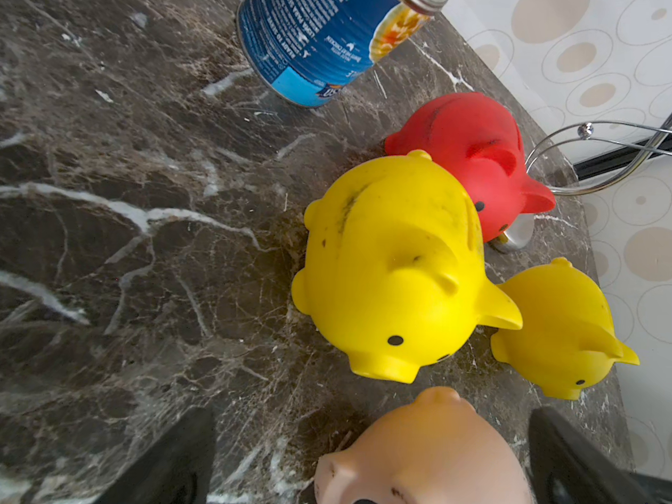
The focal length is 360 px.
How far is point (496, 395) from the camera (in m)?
0.35
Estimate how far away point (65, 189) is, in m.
0.15
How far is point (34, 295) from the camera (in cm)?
13.8
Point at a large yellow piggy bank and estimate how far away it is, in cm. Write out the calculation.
Pixel: (393, 288)
Edge pixels: (343, 174), (438, 360)
Apparent span = √((438 - 343)² + (360 - 174)²) = 209 px
Actual span ≈ 10.1 cm
Distance from the camera = focal length × actual span / apparent span = 360 × 10.1 / 209 = 17.4 cm
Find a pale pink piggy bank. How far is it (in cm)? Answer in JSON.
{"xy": [428, 481], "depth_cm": 15.5}
